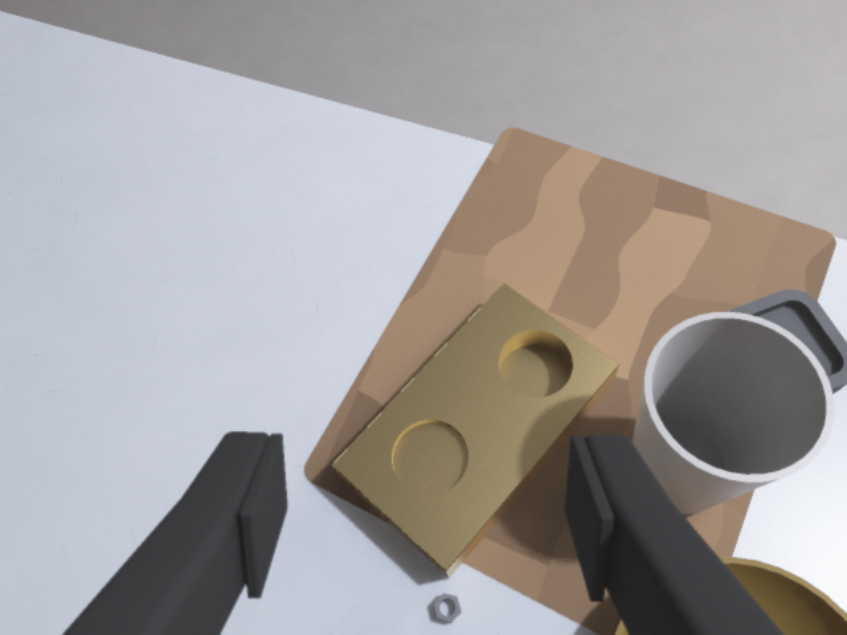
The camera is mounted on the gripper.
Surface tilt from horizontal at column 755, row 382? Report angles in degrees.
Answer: around 84 deg
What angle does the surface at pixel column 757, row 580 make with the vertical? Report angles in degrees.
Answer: around 29 deg
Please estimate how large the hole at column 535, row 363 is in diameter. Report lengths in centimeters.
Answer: around 4.2 cm
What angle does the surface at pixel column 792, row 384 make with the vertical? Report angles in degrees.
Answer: around 6 deg
